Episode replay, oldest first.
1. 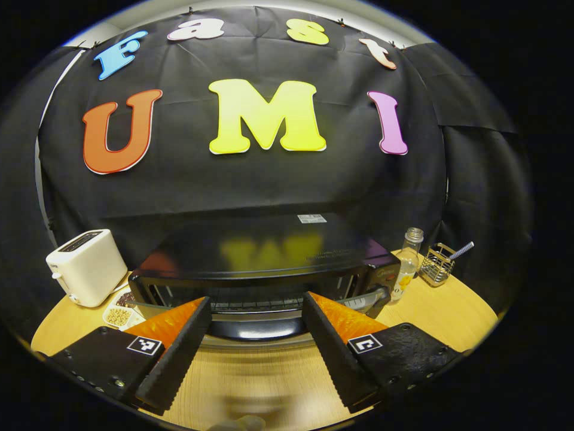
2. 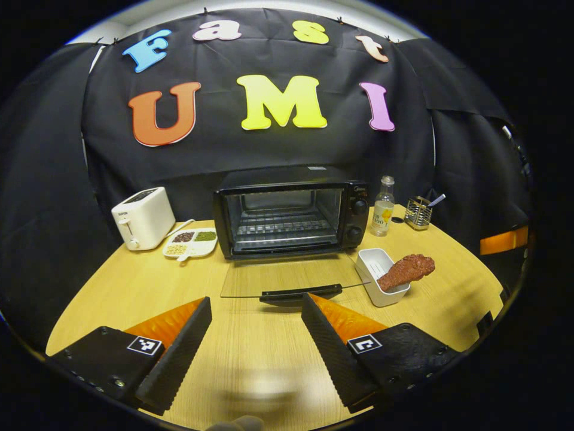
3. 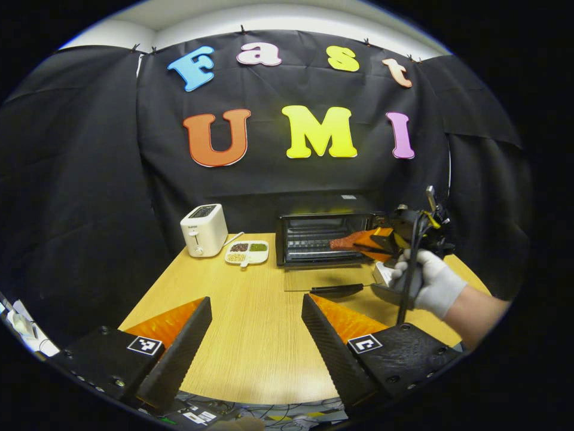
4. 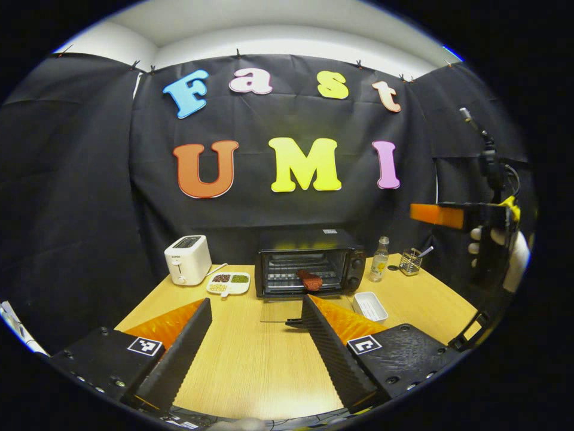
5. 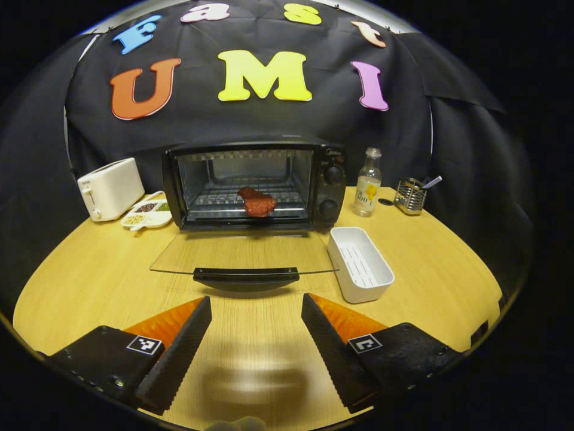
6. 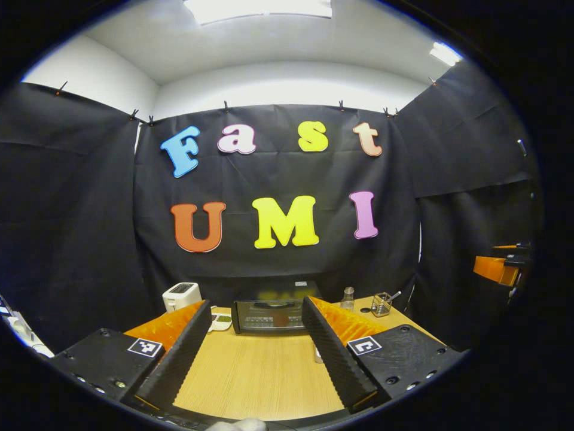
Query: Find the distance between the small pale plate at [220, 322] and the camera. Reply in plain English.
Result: About 681 mm from the camera.
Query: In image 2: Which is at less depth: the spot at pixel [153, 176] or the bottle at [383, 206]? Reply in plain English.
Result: The bottle at [383, 206] is closest.
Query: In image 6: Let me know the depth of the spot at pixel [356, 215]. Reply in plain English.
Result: Estimated at 1013 mm.
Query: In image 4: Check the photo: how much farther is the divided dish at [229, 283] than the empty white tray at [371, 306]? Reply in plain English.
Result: About 133 mm further away.
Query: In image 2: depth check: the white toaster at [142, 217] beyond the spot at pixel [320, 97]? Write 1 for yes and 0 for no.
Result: 0
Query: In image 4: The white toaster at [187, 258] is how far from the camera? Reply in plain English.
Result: The white toaster at [187, 258] sits about 587 mm away.
